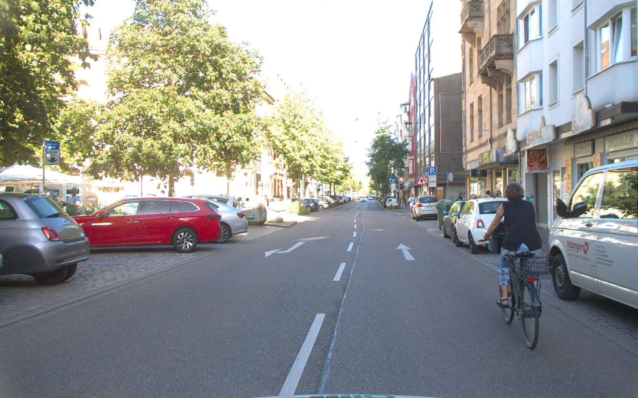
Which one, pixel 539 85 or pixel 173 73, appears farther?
pixel 173 73

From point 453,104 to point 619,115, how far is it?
47556mm

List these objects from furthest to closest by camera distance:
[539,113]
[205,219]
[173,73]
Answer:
[173,73] → [539,113] → [205,219]

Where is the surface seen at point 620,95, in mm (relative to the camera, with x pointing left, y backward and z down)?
(-8071, -14601, -2613)

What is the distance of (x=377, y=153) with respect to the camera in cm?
7257

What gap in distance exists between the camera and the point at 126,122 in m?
22.3

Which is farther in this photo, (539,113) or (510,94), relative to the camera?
(510,94)

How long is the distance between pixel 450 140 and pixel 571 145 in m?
41.1

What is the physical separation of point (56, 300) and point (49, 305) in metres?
0.34

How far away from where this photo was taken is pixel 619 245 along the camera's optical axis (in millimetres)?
6365

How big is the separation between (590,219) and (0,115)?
10709 millimetres

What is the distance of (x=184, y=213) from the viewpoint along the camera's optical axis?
48.8 feet

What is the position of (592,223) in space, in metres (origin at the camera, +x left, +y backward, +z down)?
(-3.54, -7.07, 0.35)

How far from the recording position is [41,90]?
1238cm

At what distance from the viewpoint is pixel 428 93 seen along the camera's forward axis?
218 feet

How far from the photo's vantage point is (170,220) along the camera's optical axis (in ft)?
48.2

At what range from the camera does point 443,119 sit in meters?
60.3

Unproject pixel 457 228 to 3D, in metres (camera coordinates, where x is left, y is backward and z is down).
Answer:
(-4.35, -17.57, 1.03)

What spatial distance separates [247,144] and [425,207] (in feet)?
50.7

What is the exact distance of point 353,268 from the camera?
39.4ft

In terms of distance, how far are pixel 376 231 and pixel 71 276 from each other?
17.7 meters

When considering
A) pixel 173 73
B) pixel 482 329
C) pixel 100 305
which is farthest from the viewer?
pixel 173 73
